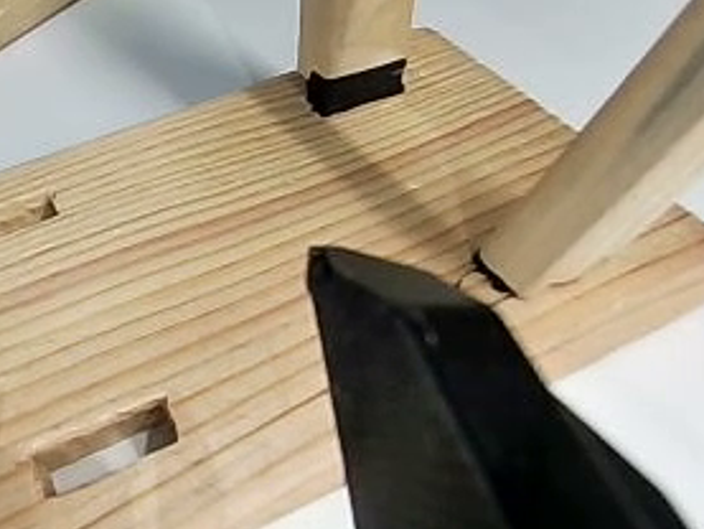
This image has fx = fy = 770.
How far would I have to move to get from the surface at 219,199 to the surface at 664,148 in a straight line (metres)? Around 0.119 metres.
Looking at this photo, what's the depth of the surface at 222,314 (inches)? Around 8.3 inches.
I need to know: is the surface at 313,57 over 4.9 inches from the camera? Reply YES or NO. YES.
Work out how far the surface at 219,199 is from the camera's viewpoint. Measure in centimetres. Around 24.0 centimetres.
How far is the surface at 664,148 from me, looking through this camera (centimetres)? Around 18.6 centimetres.
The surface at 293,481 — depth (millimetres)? Around 191 millimetres.
